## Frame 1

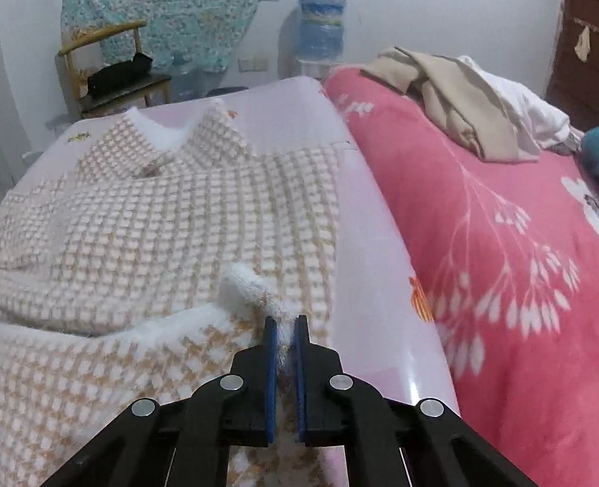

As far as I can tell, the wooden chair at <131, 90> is 896 mm from the camera.
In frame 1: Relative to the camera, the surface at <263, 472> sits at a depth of 99 mm.
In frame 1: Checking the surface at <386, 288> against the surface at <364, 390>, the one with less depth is the surface at <364, 390>.
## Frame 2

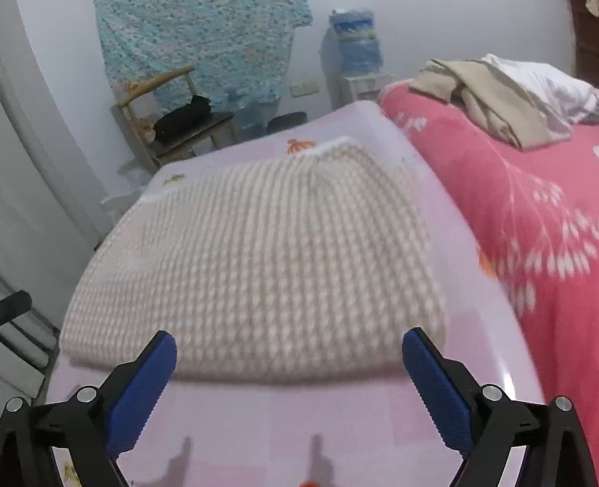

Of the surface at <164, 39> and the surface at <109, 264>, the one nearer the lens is the surface at <109, 264>.
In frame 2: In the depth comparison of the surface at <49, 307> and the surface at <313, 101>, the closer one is the surface at <49, 307>.
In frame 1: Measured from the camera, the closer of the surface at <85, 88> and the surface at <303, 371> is the surface at <303, 371>.
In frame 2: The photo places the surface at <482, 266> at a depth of 237 mm.
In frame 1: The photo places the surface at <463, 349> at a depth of 170 mm.
